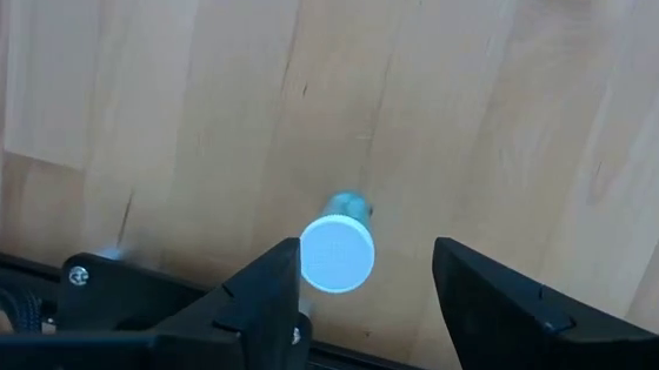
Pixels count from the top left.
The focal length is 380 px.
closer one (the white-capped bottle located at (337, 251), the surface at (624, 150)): white-capped bottle located at (337, 251)
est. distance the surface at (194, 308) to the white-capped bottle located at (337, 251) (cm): 6.8
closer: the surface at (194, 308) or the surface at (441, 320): surface at (194, 308)
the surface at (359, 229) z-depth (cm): 12.9
